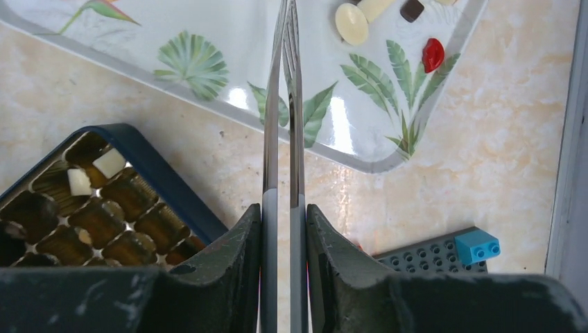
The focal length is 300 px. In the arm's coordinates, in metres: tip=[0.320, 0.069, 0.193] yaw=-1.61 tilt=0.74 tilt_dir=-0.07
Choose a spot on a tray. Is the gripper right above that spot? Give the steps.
Tray: pixel (243, 41)
Going straight down, the gripper lands at: (286, 209)
Gap right in the image ≈ -0.042 m
Gap up in the image ≈ 0.125 m
Image right, in the arm's axes = (cos(yaw), sin(yaw)) = (cos(-1.61), sin(-1.61)) = (-0.039, -0.999)
Image up, in the arm's axes = (-sin(yaw), cos(yaw)) = (0.999, -0.039)
Move = gap right × image right + gap up × image up = -0.042 × (-0.039, -0.999) + 0.125 × (0.999, -0.039) = (0.127, 0.037) m
Goal = tip + move = (0.320, 0.069) + (0.127, 0.037) = (0.447, 0.106) m
Length of the move = √(0.127² + 0.037²) = 0.132 m
Lined up (within 0.02 m)? 0.132 ≥ 0.02, so no
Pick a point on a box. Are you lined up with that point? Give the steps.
Box: pixel (160, 180)
Going straight down, the gripper lands at: (286, 209)
Gap right in the image ≈ -0.116 m
Gap up in the image ≈ -0.009 m, after correcting for the viewing angle (in raw pixels, the point is above the landing spot)
Image right, in the arm's axes = (cos(yaw), sin(yaw)) = (cos(-1.61), sin(-1.61)) = (-0.039, -0.999)
Image up, in the arm's axes = (-sin(yaw), cos(yaw)) = (0.999, -0.039)
Move = gap right × image right + gap up × image up = -0.116 × (-0.039, -0.999) + (-0.009) × (0.999, -0.039) = (-0.004, 0.116) m
Goal = tip + move = (0.320, 0.069) + (-0.004, 0.116) = (0.316, 0.185) m
Length of the move = √((-0.004)² + 0.116²) = 0.116 m
Lined up (within 0.02 m)? 0.116 ≥ 0.02, so no
